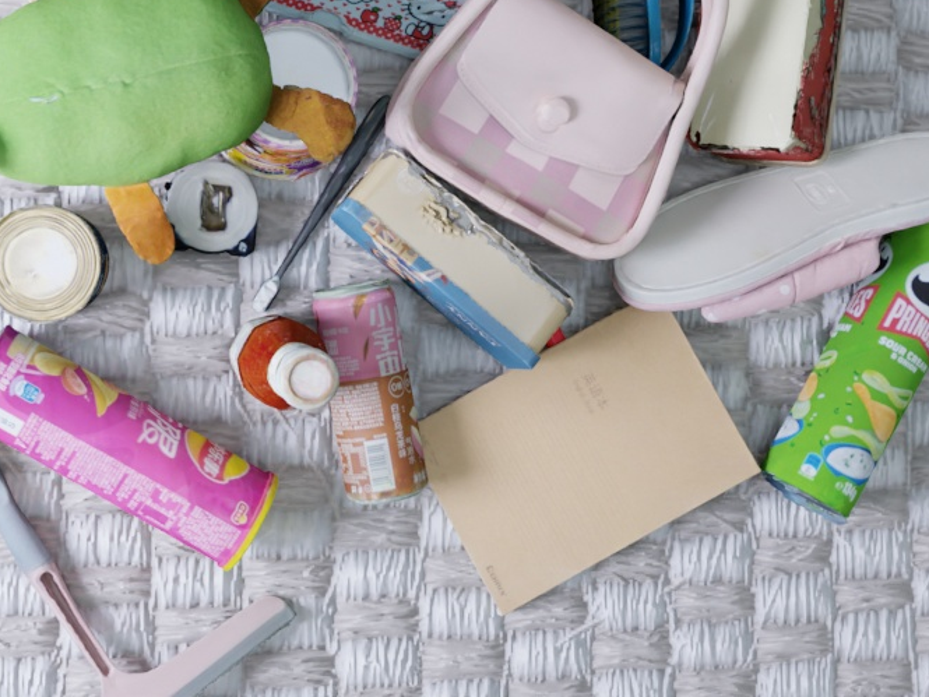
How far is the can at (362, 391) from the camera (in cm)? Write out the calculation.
Edge pixels: (352, 284), (386, 501)
Real span ≈ 15.1 cm
Span in pixels = √((386 - 352)² + (501 - 284)²) = 220 px
Focal length ≈ 1280 px
Distance from the camera = focal length × real span / span in pixels = 1280 × 15.1 / 220 = 87.9 cm
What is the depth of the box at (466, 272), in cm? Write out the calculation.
Edge pixels: (357, 178), (553, 341)
Real span ≈ 17.5 cm
Span in pixels = √((553 - 357)² + (341 - 178)²) = 255 px
Distance from the camera = focal length × real span / span in pixels = 1280 × 17.5 / 255 = 87.8 cm
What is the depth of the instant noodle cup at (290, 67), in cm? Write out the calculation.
Edge pixels: (320, 25), (273, 179)
Real span ≈ 10.9 cm
Span in pixels = √((320 - 273)² + (179 - 25)²) = 161 px
Distance from the camera = focal length × real span / span in pixels = 1280 × 10.9 / 161 = 86.7 cm
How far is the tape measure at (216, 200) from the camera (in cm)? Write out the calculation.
Edge pixels: (213, 157), (213, 253)
Real span ≈ 6.6 cm
Span in pixels = 253 - 157 = 96 px
Distance from the camera = focal length × real span / span in pixels = 1280 × 6.6 / 96 = 88.0 cm
